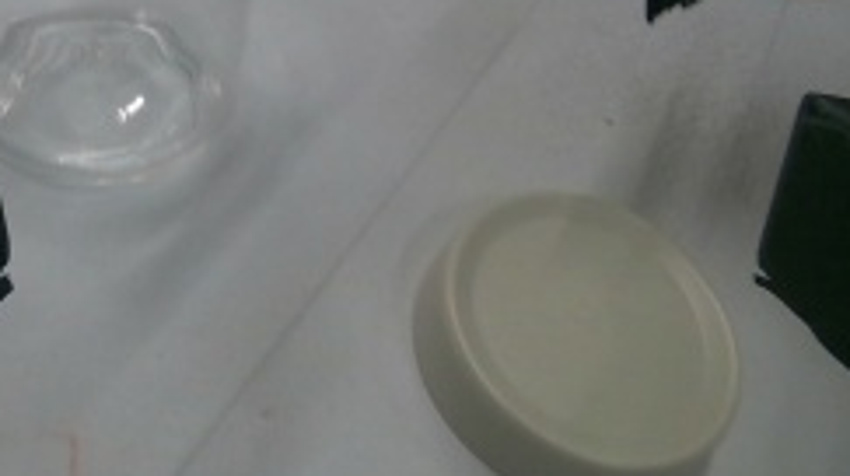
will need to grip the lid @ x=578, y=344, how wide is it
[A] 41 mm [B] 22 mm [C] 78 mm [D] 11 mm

[C] 78 mm

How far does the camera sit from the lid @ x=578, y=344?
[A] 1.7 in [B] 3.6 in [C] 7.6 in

[C] 7.6 in

